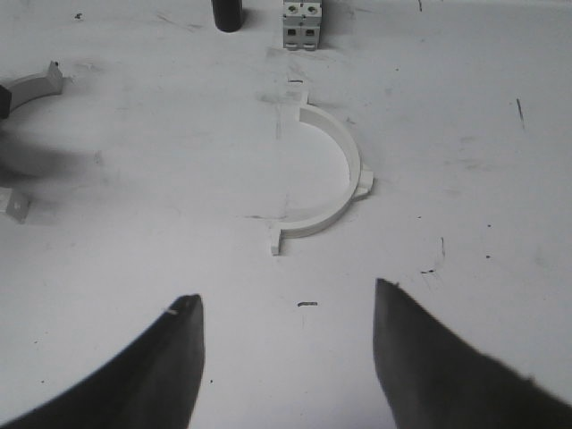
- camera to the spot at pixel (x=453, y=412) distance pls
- around 6.8 centimetres
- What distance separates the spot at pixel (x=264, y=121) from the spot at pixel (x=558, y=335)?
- around 29.0 centimetres
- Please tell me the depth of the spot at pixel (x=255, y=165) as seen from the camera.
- around 38.7 centimetres
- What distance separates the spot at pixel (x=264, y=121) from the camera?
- around 40.6 centimetres
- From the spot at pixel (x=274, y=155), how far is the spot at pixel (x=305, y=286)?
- around 12.1 centimetres
